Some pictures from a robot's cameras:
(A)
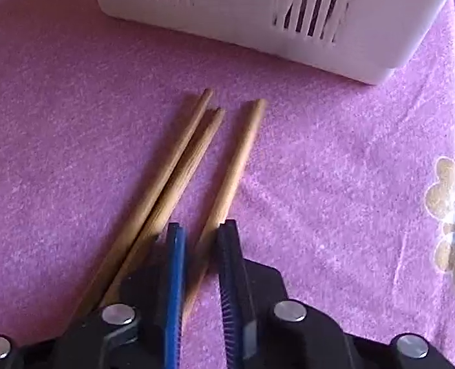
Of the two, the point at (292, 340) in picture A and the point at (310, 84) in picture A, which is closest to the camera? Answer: the point at (292, 340) in picture A
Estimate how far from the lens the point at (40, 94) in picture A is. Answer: 14.9 centimeters
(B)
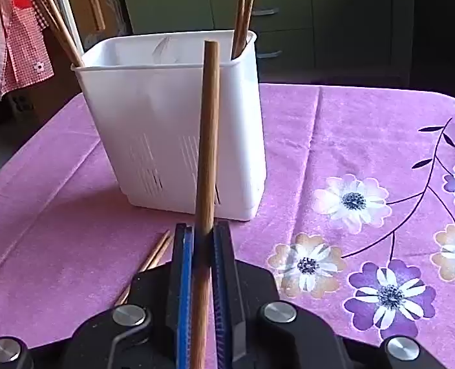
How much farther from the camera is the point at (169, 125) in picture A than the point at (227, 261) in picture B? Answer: 4.4 centimeters
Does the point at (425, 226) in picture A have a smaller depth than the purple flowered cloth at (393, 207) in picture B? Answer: yes
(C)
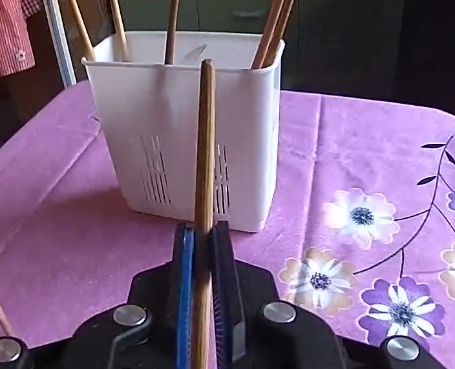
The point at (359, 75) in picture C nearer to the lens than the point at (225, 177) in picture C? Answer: no
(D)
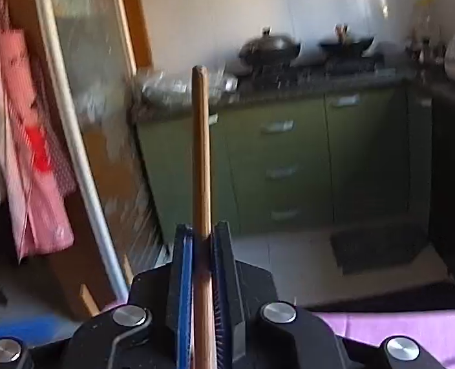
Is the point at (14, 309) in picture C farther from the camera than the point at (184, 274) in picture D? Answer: yes
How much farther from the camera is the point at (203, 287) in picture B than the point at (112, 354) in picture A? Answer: 4.2 centimeters
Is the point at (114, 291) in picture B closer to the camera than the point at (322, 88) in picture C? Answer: yes
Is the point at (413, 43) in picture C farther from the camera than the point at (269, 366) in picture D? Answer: yes
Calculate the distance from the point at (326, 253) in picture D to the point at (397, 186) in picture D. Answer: 48.0 centimeters
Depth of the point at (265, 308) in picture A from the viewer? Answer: 8.9 centimeters
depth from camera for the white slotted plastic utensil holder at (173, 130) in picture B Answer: 30.5 centimeters
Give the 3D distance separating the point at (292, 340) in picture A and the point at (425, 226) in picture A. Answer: 8.3 centimeters
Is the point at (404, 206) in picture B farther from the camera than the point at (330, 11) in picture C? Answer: no
